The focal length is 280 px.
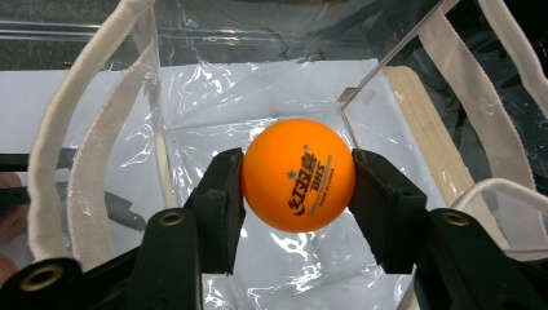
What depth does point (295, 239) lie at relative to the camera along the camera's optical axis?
299 millimetres

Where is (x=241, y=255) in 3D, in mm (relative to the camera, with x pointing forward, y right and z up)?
(279, -32, -100)

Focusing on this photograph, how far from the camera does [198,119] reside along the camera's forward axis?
0.323m

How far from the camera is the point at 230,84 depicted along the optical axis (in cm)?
35.4

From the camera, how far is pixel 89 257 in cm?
12.0

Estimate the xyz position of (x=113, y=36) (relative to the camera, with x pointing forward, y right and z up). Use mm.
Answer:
(111, -64, 47)

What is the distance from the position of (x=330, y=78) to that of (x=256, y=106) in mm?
126

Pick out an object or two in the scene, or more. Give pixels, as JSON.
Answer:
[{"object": "orange printed ping-pong ball", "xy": [297, 175]}]

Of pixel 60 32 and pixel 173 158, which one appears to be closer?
pixel 173 158

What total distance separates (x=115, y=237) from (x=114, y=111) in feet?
0.537

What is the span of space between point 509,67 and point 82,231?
0.261m

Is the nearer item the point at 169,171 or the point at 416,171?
the point at 169,171

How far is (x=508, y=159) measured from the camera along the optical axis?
197 mm

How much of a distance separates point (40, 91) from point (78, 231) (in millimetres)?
254

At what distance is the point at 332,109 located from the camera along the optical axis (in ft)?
1.257

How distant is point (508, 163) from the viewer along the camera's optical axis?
0.645 feet

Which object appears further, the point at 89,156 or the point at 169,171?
the point at 169,171

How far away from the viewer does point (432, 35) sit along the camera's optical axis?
228 mm
